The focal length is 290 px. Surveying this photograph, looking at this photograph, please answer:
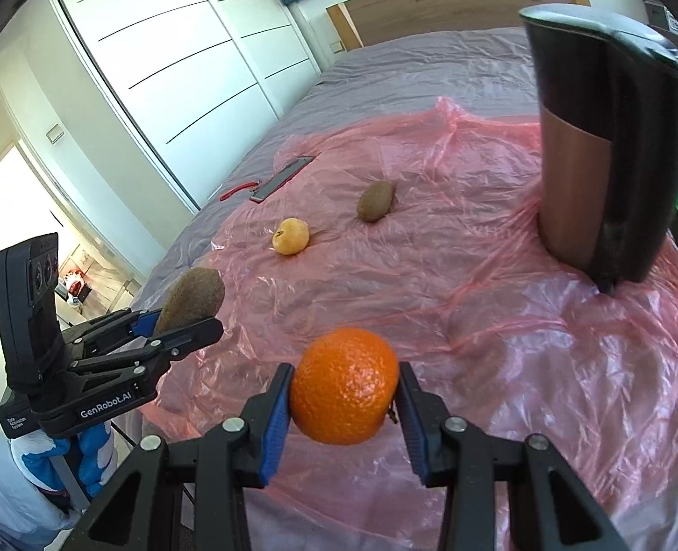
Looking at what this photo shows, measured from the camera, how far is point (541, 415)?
0.466 ft

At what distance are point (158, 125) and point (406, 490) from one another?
1206 millimetres

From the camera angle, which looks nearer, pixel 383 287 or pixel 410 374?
pixel 410 374

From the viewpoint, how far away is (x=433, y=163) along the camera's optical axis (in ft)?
1.174

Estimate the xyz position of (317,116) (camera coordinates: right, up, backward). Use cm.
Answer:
(-7.0, 50.5, -81.3)

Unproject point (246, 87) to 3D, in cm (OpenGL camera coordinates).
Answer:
(-44.4, 92.2, -113.0)

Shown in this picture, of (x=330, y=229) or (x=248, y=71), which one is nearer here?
(x=330, y=229)

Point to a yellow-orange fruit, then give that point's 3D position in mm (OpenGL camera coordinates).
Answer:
(290, 236), at (-65, 52, -382)

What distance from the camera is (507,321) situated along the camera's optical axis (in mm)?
198

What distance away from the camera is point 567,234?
198 millimetres

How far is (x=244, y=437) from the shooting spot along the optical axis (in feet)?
0.226

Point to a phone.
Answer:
(282, 178)

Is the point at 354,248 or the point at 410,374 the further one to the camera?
the point at 354,248

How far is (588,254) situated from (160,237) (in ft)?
5.368

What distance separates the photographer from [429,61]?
90.4 cm

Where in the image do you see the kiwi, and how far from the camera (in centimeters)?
[193, 299], 16.9 centimeters

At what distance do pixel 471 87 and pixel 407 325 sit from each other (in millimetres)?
685

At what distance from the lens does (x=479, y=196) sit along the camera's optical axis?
30.3 centimetres

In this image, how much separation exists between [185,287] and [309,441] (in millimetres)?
147

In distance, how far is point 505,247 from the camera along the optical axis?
0.252 meters
